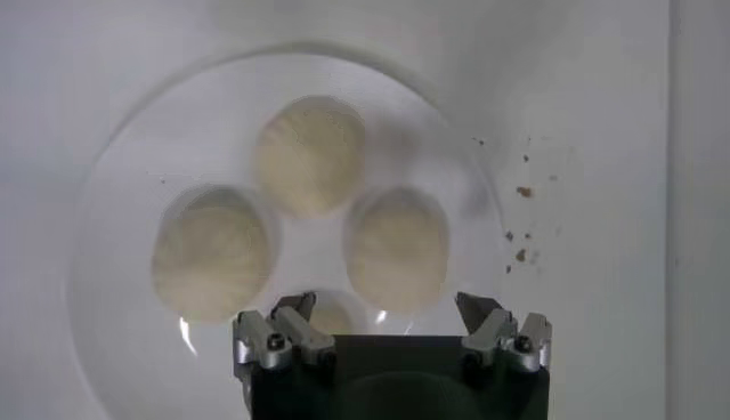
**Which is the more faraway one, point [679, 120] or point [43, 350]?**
point [679, 120]

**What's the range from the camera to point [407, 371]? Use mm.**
143

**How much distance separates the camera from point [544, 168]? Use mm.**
329

